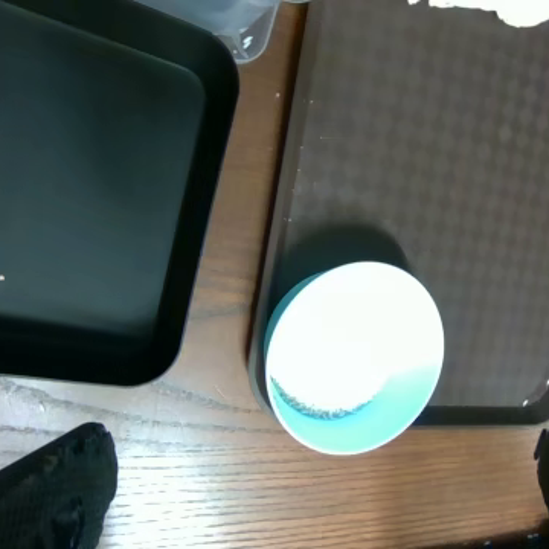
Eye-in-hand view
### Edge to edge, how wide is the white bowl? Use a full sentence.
A gripper closing on the white bowl needs an opening of about 11.5 centimeters.

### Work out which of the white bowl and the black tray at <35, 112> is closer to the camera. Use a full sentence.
Measured from the camera, the closer of the white bowl and the black tray at <35, 112> is the black tray.

